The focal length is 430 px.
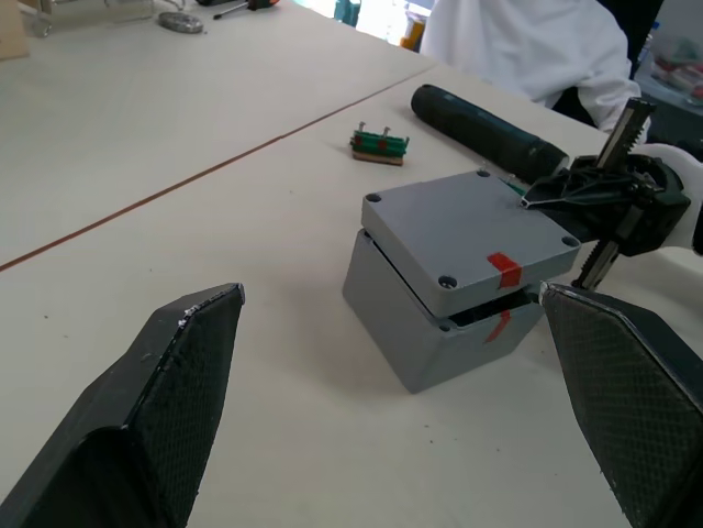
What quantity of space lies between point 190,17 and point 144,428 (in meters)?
0.550

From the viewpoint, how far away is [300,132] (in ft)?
1.195

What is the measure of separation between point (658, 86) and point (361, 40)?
3.367ft

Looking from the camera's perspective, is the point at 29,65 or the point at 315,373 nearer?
the point at 315,373

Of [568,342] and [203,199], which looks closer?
[568,342]

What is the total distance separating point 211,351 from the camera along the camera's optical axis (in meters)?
0.081

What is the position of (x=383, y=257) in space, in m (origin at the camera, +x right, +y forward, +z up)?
(0.014, 0.196, 0.002)

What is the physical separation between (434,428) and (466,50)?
0.961 m

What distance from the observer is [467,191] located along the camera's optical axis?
0.218 meters

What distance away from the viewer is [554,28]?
3.031 feet

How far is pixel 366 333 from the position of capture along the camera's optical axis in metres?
0.220

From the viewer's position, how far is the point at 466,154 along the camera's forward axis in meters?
0.421

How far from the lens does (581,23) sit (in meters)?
0.931

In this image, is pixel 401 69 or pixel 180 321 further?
pixel 401 69

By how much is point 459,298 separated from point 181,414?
0.125m

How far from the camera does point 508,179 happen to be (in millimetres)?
402

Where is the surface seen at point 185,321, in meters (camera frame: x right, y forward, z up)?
(-0.028, 0.073, -0.010)

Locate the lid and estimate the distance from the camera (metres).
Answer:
(471, 243), 0.188 metres
